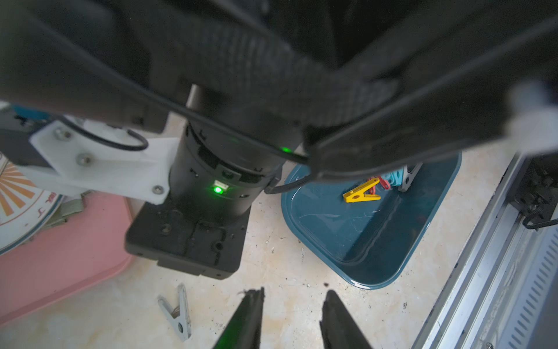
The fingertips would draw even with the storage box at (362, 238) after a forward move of 15.6 cm.
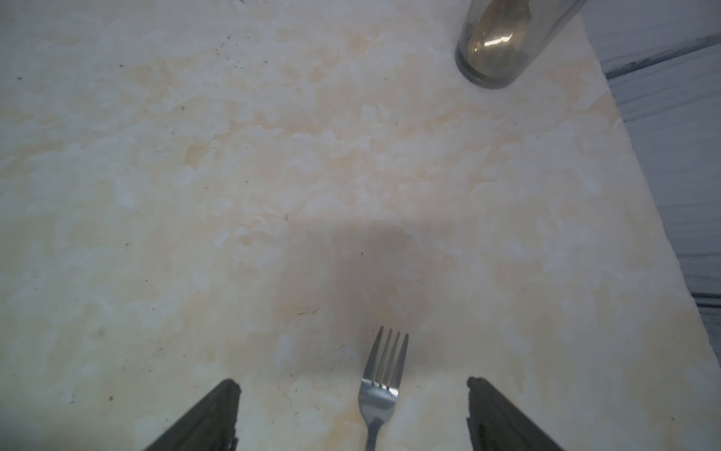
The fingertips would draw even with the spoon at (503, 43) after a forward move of 16.0 cm.
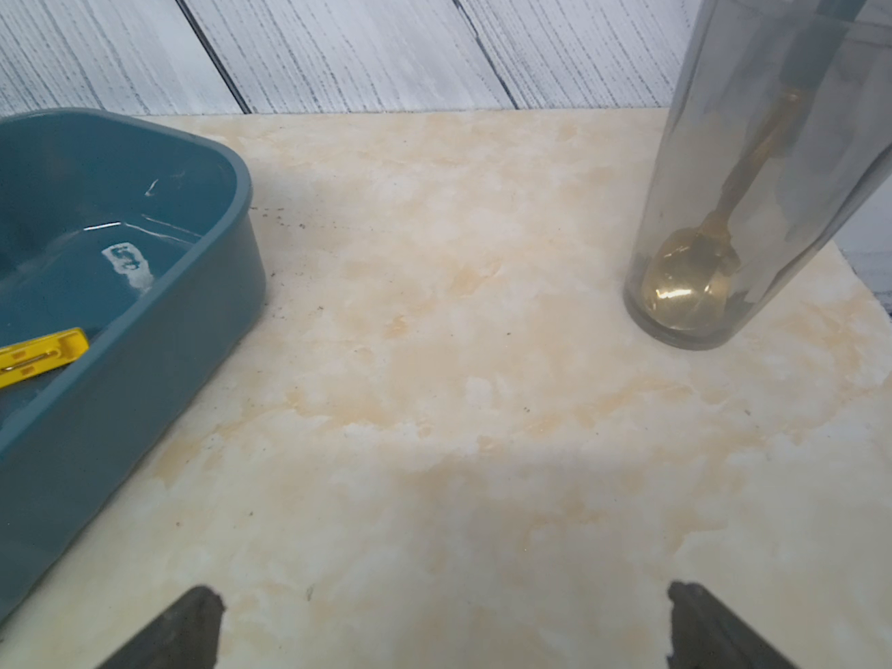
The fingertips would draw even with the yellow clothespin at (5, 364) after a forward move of 11.6 cm.
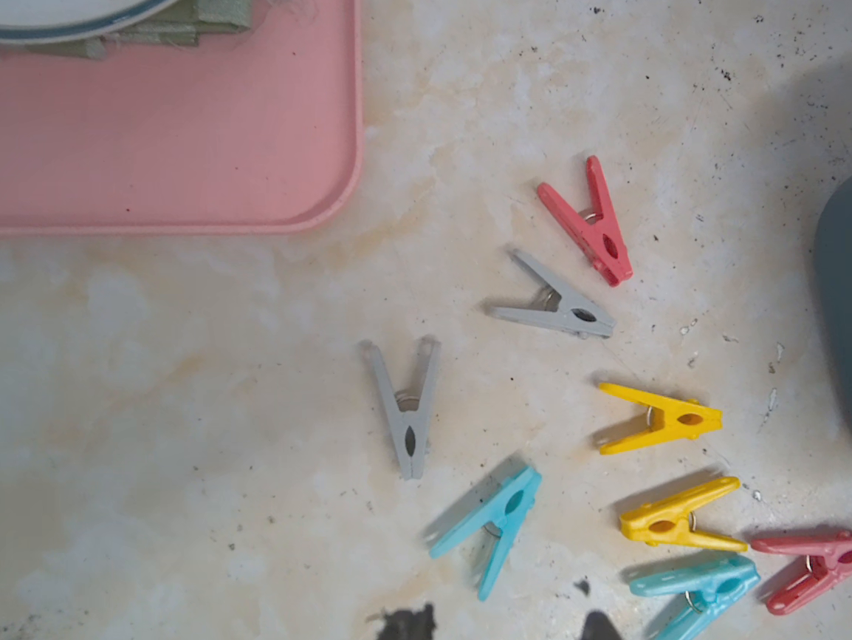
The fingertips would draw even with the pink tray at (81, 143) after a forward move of 16.7 cm.
